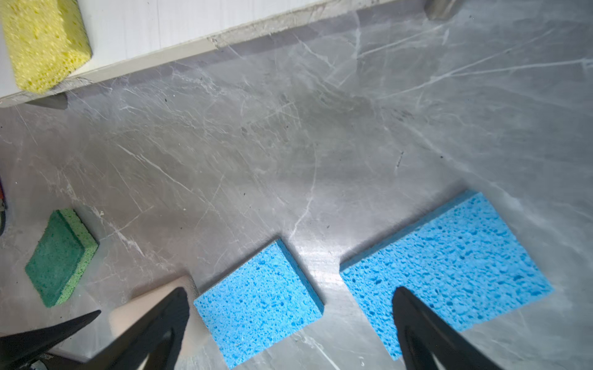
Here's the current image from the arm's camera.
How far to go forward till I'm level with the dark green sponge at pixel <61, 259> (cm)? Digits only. 13.9
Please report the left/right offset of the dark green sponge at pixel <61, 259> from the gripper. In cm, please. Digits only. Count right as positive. -30.8
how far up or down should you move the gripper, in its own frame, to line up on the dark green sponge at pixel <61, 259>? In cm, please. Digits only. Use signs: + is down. 12.4
